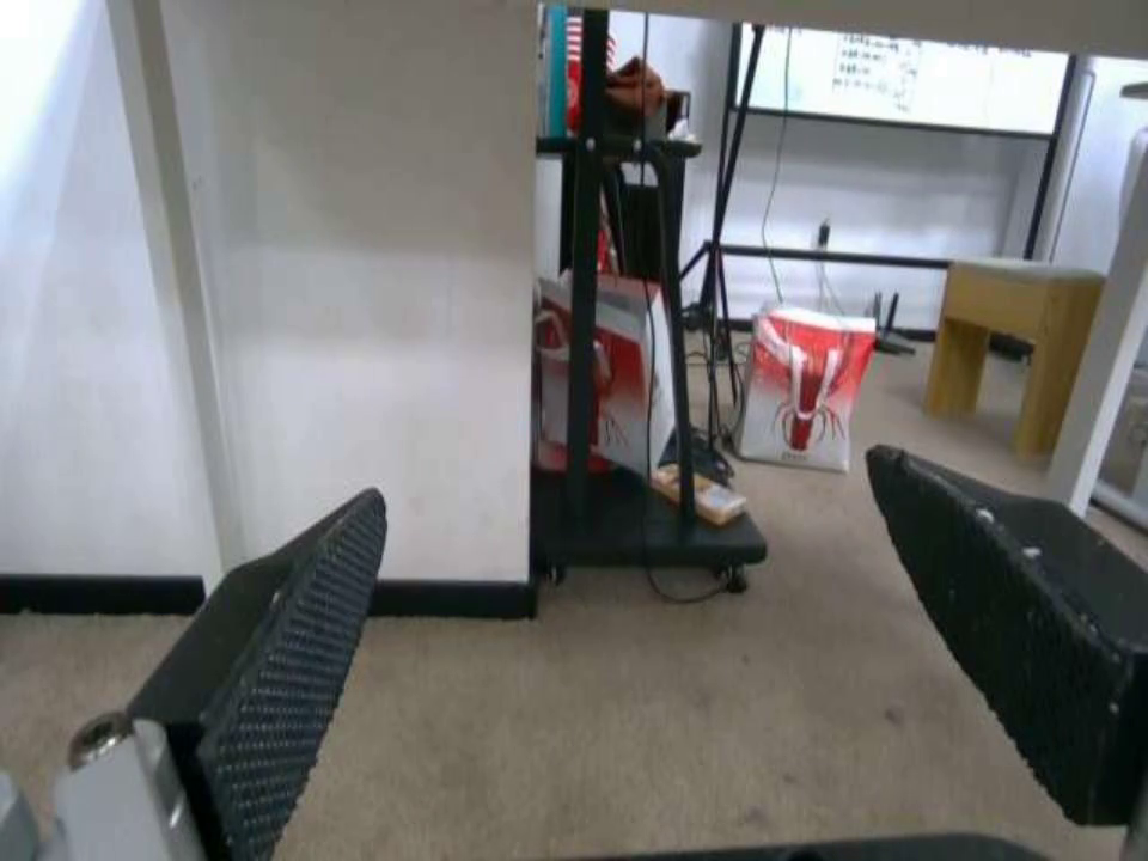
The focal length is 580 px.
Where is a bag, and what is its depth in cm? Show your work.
Pixel: (811, 354)
Edges: (746, 378), (856, 396)
Apparent size = sqrt((856 - 746)^2 + (396 - 378)^2) = 111 px
Physical size ≈ 27.1 cm
Depth = focal length * physical size / apparent size = 580 * 27.1 / 111 = 141.6 cm
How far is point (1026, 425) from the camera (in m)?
1.75
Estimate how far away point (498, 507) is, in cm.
89.4
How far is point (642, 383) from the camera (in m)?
1.03
